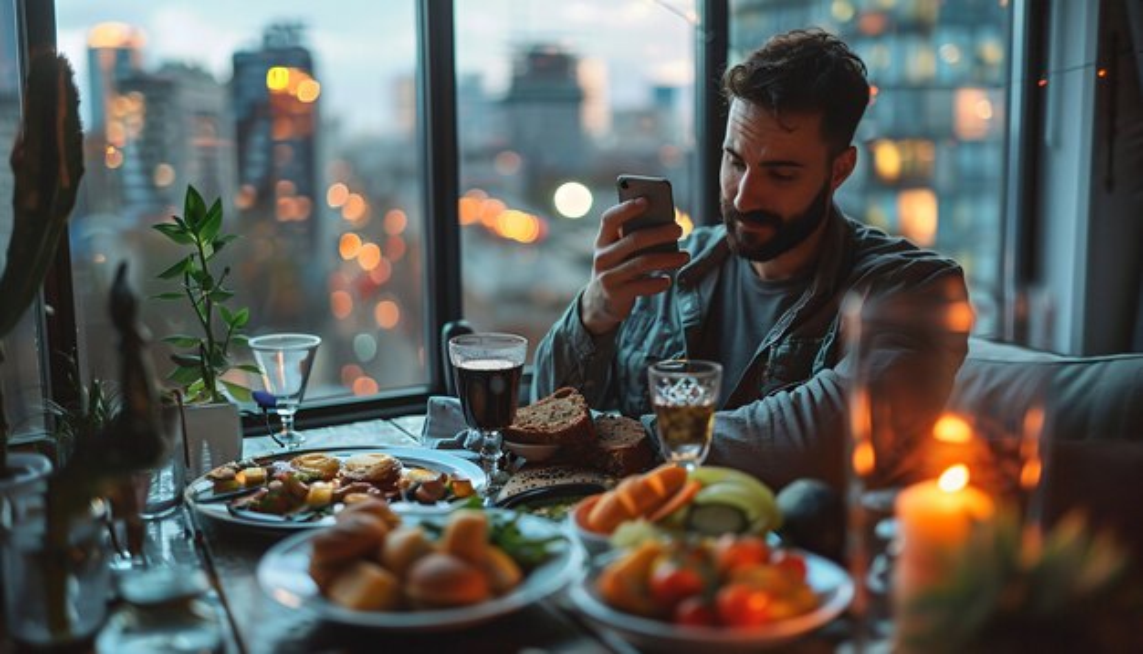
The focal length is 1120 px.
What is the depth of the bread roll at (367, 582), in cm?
105.8
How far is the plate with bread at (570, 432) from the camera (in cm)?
167.5
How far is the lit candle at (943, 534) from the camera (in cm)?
92.1
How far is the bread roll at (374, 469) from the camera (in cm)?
155.8
